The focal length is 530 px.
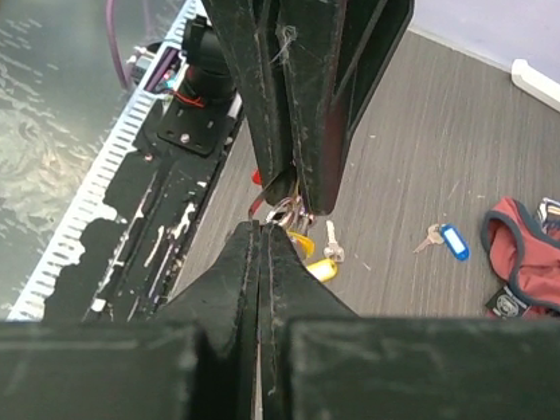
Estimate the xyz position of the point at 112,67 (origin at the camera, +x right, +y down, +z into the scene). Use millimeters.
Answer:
(-211, -179, 646)

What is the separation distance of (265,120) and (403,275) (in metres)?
0.520

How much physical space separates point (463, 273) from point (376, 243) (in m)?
0.117

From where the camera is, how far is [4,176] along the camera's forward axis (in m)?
0.561

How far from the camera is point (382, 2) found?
15.2cm

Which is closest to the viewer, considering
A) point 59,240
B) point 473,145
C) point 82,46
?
point 59,240

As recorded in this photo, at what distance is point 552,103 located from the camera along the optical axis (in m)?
0.810

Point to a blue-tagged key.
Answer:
(450, 239)

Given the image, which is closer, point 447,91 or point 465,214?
point 465,214

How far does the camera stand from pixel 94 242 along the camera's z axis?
56.0cm

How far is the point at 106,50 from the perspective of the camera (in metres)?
0.654

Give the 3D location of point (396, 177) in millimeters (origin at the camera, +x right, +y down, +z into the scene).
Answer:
(152, -43, 692)

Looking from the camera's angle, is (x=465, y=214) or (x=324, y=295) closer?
(x=324, y=295)

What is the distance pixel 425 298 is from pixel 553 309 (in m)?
0.142

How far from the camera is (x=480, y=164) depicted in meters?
0.736

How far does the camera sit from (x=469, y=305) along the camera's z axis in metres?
0.646

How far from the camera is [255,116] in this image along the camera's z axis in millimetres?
154

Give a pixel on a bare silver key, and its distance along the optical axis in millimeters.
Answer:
(332, 236), 635 millimeters

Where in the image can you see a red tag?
[257, 176]

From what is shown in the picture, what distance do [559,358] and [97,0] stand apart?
755 mm
